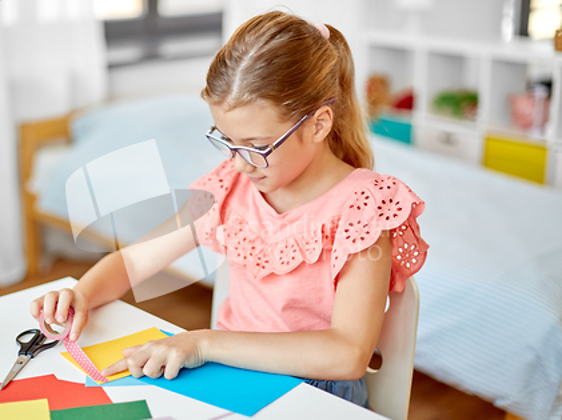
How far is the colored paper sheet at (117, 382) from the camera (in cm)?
82.3
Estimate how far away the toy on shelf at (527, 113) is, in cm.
246.7
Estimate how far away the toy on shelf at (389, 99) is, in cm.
298.8
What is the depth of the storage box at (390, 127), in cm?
291.2
